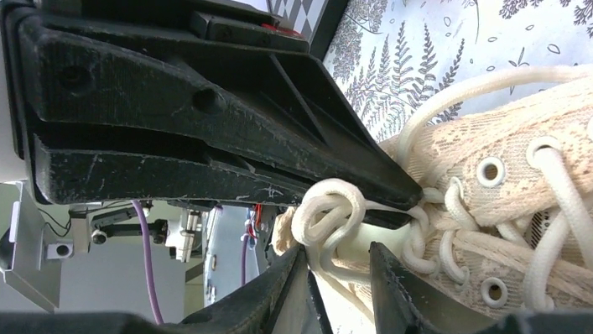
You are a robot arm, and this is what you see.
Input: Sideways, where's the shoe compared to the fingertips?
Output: The TCP must translate sideways to align with the shoe, by 5.3 centimeters to the right.
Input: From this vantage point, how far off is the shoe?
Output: In this image, the depth of the shoe is roughly 9.0 centimeters.
